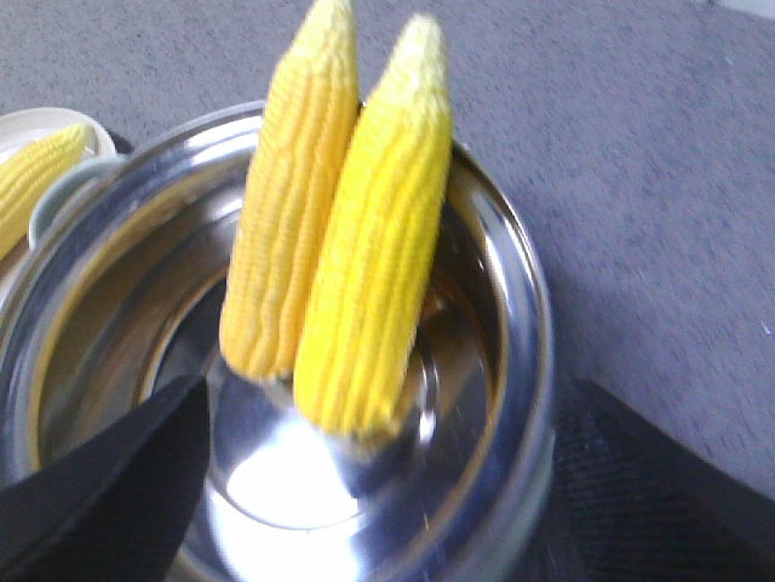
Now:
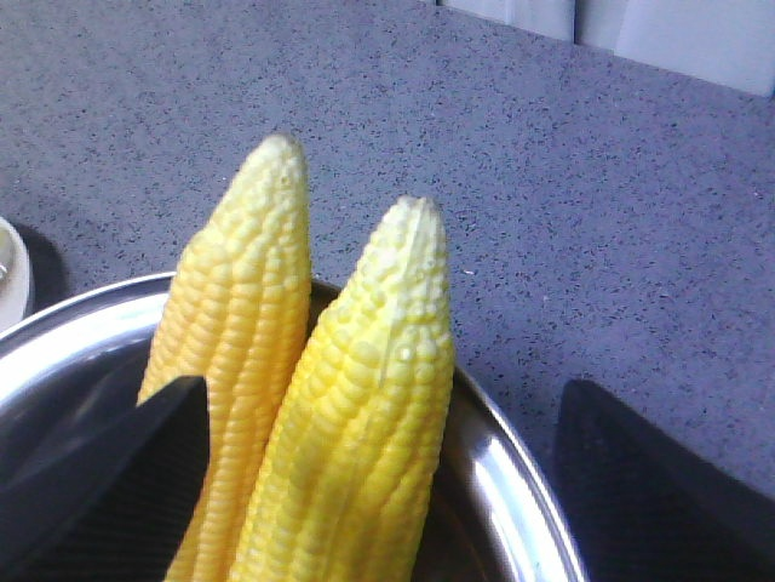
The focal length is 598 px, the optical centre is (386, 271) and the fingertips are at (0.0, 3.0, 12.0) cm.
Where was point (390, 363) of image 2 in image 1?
[414, 114]
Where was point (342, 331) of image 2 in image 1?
[384, 97]
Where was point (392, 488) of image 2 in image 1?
[416, 200]
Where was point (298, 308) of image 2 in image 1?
[351, 101]
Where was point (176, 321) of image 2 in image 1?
[276, 107]
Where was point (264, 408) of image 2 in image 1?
[333, 170]
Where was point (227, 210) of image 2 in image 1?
[306, 32]
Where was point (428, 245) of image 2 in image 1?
[435, 43]
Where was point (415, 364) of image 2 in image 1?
[429, 117]
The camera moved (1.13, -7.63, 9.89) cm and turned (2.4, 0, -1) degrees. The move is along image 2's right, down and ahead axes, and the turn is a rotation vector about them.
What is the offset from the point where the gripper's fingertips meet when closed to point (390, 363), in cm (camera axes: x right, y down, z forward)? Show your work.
In image 1: (414, 114)
Lens distortion: small
Corrected for the turn = (414, 114) rotated by (-2.4, 0, 1) degrees = (416, 141)
Shift in y = 141 − 363 = -222 px
Pixels from centre = 141 − 271 = -130 px
Depth = (focal length × move down − pixels from centre × move ahead) / shift = (598 × (-7.63) − (-130) × 9.89) / (-222) = (-4562.74 − (-1285.7)) / (-222) = -3277.04 / (-222) = 14.8 cm
Right of the camera = (x − centre x) × depth / focal length = (390 − 386) × 14.8 / 598 = 0.1 cm
Down from the camera = (y − centre y) × depth / focal length = (363 − 271) × 14.8 / 598 = 2.3 cm
Offset = (right, down, depth) − fingertips = (0.1, 2.3, 14.8) − (0.0, 3.0, 12.0) = (0.1, -0.7, 2.8) cm
Between the fingers? no
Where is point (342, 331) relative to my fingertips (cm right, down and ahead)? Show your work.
In image 1: (384, 97)
Lens distortion: small
Corrected for the turn = (384, 97) rotated by (-2.4, 0, 1) degrees = (387, 124)
Shift in y = 124 − 331 = -207 px
Pixels from centre = 124 − 271 = -147 px
Depth = (focal length × move down − pixels from centre × move ahead) / shift = (598 × (-7.63) − (-147) × 9.89) / (-207) = (-4562.74 − (-1453.83)) / (-207) = -3108.91 / (-207) = 15.0 cm
Right of the camera = (x − centre x) × depth / focal length = (342 − 386) × 15.0 / 598 = -1.1 cm
Down from the camera = (y − centre y) × depth / focal length = (331 − 271) × 15.0 / 598 = 1.5 cm
Offset = (right, down, depth) − fingertips = (-1.1, 1.5, 15.0) − (0.0, 3.0, 12.0) = (-1.1, -1.5, 3.0) cm
Between the fingers? no
